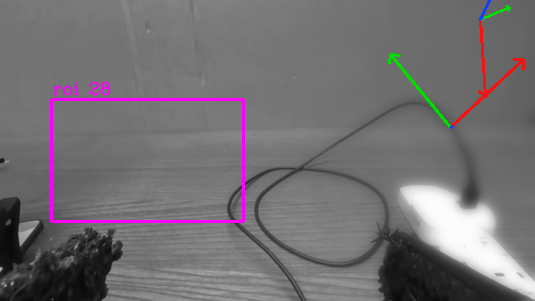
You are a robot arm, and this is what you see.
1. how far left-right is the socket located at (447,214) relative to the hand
Right: 20.6 cm.
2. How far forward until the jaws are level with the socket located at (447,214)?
16.8 cm.
